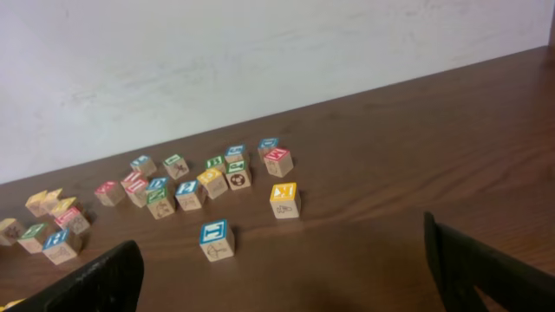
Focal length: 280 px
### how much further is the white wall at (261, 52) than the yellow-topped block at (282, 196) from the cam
About 8.9 inches

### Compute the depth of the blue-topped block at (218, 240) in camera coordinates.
About 11.8 inches

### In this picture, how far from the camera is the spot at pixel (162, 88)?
About 23.1 inches

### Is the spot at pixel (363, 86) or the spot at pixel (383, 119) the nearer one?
The spot at pixel (383, 119)

